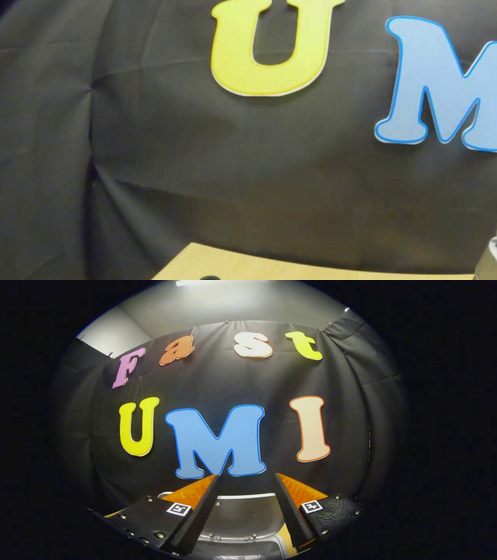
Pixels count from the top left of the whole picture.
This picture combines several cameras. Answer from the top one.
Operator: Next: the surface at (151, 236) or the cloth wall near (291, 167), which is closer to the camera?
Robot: The cloth wall near (291, 167) sits closer.
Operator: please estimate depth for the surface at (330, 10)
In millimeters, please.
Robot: It's 552 mm away.
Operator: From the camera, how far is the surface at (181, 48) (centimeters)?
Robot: About 70.2 cm.
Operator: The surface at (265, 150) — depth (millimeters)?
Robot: The camera is 640 mm from the surface at (265, 150).
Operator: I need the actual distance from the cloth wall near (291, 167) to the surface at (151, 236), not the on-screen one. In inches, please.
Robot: Around 23.4 in, point to point.
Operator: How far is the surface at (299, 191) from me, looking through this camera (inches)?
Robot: Estimated at 24.4 in.
